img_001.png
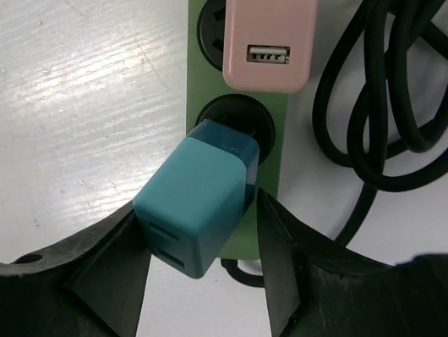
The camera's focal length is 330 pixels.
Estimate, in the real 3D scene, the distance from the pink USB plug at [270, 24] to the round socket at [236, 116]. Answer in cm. approximately 4.7 centimetres
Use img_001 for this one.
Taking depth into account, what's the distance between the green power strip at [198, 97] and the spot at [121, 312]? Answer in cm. approximately 8.6 centimetres
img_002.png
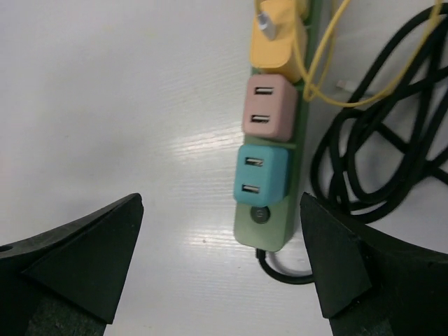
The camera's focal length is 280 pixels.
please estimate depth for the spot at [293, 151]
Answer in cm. approximately 20.4 centimetres
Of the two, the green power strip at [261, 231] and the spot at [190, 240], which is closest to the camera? the green power strip at [261, 231]
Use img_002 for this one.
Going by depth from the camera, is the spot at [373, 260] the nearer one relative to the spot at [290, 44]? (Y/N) Y
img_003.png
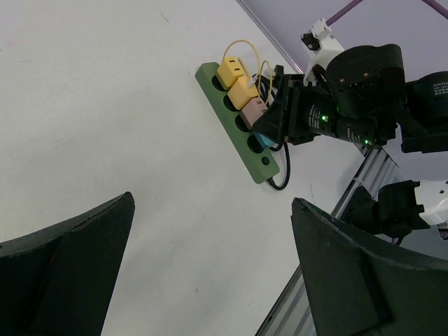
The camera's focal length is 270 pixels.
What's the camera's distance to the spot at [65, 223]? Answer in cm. approximately 10.1 centimetres
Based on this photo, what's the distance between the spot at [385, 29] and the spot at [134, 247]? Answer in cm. approximately 67.8 centimetres
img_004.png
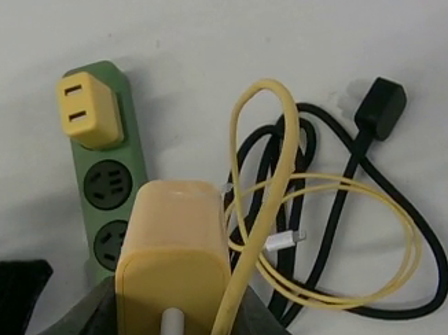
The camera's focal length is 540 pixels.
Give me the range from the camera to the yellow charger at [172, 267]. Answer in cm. approximately 12.2 centimetres
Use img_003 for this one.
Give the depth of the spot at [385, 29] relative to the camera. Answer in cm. approximately 60.3 centimetres
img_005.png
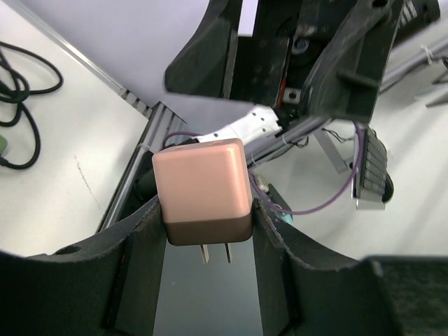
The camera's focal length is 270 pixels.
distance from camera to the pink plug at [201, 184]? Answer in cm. approximately 11.4 centimetres
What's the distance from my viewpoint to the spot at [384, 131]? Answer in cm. approximately 84.5 centimetres
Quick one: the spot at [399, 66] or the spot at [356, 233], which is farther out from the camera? the spot at [356, 233]
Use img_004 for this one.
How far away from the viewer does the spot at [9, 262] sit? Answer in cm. approximately 33.8 centimetres
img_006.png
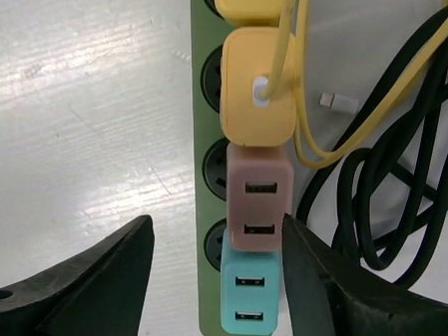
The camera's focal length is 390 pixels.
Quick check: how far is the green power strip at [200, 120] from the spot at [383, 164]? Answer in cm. approximately 9.6 centimetres
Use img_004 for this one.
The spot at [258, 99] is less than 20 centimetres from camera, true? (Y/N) N
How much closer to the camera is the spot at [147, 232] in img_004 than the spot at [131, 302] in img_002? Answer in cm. 20.3 centimetres
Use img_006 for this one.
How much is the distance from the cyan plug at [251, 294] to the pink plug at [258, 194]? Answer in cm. approximately 4.6 centimetres
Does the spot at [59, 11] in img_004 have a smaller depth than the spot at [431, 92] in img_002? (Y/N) N
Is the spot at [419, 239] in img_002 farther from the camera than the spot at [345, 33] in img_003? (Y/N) N
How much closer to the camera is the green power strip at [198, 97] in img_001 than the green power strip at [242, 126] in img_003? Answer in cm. 36.8 centimetres
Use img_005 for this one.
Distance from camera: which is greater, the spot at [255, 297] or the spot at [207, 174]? the spot at [255, 297]
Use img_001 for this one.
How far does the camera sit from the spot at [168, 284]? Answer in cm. approximately 21.4 centimetres
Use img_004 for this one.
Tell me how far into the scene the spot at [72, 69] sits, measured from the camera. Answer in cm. approximately 43.8 centimetres
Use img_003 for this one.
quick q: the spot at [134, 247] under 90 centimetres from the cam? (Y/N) Y
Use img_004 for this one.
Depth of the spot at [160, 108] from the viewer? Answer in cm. approximately 42.2 centimetres
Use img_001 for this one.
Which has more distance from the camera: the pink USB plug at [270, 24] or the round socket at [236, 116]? the round socket
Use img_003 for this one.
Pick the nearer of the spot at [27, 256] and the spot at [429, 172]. the spot at [27, 256]
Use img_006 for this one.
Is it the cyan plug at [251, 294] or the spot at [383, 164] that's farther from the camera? the spot at [383, 164]
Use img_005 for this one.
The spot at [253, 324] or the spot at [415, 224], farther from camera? the spot at [415, 224]
